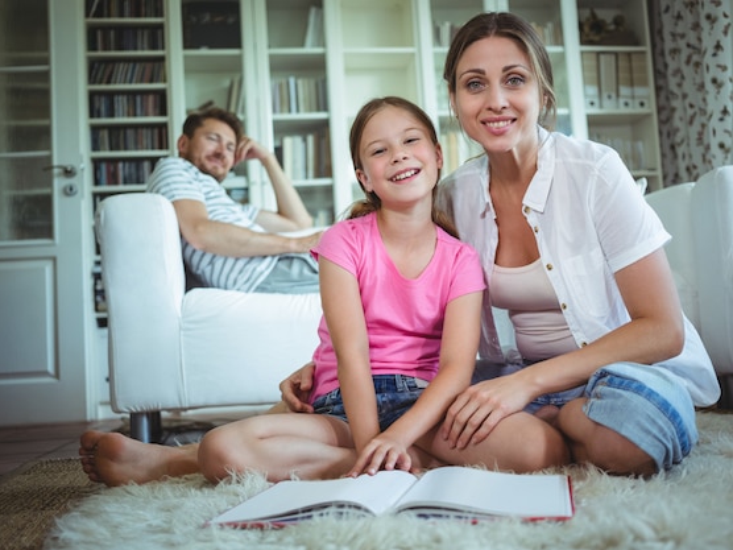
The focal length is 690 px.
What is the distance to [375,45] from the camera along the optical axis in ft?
12.0

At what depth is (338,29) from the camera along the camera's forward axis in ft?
11.3

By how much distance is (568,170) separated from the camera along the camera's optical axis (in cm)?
108

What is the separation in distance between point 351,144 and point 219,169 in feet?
3.55

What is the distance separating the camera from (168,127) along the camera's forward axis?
339 centimetres

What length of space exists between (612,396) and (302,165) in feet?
9.03

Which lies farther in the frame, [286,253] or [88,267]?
[88,267]

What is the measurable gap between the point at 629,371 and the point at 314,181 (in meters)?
2.67

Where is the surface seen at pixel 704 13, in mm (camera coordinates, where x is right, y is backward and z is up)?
(1516, -3089, 1171)

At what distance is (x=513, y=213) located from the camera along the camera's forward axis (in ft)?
3.83

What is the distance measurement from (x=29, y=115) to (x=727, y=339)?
2751 mm

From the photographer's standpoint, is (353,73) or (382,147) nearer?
(382,147)

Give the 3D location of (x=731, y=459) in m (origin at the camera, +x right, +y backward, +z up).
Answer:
(0.52, -0.98, -0.26)

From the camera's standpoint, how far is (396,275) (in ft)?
3.65

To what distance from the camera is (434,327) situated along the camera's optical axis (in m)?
1.12

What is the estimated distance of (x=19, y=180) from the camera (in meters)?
2.89

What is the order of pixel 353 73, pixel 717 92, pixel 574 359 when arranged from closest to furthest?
pixel 574 359 → pixel 717 92 → pixel 353 73

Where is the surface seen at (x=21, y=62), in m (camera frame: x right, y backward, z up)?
(-1.47, -2.92, 0.90)

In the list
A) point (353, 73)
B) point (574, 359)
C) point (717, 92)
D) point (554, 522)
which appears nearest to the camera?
point (554, 522)

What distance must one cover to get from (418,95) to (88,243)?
1766 millimetres

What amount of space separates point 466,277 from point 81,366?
217cm

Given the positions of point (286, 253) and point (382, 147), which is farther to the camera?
point (286, 253)

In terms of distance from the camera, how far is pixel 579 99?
138 inches
